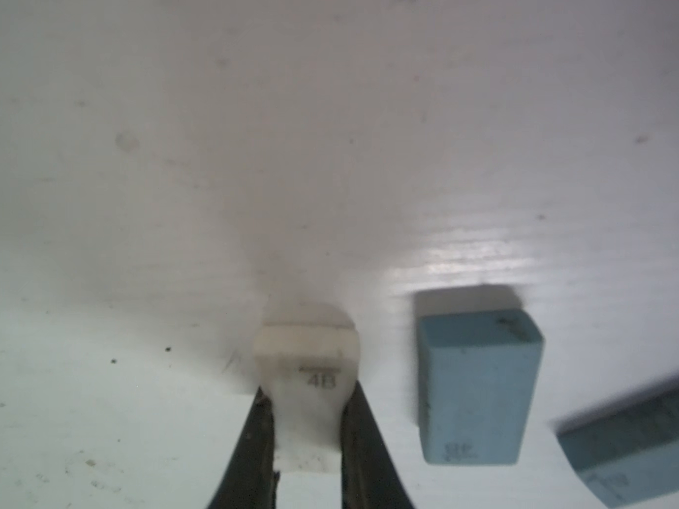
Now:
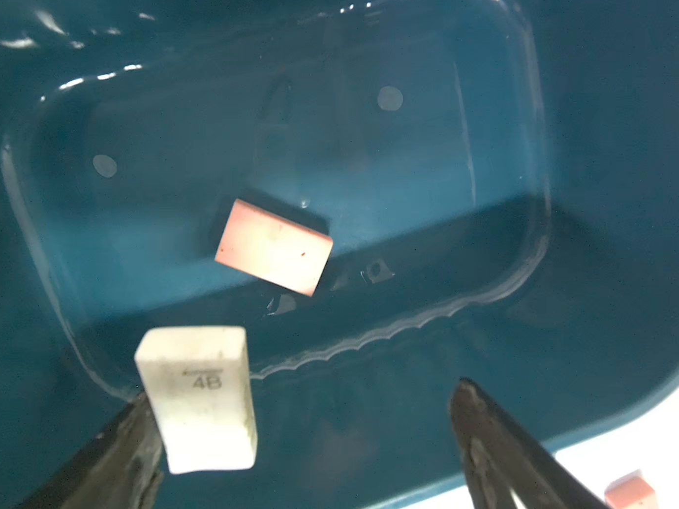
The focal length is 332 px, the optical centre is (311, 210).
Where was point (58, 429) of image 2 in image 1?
out of view
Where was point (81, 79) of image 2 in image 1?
out of view
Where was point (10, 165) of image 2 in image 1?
out of view
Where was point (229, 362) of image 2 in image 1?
moved
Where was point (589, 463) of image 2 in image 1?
out of view
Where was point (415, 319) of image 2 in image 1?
out of view
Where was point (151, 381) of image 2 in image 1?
moved
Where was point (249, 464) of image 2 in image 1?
moved
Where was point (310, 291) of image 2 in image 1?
out of view
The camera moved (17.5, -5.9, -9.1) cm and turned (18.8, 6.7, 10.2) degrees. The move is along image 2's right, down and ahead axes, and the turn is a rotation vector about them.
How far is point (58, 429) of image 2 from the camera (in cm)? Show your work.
Same point in image 1: out of view, so can't triangulate
Estimated depth ≈ 11.9 cm
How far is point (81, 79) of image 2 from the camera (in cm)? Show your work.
Same point in image 1: out of view, so can't triangulate
Estimated depth ≈ 12.2 cm
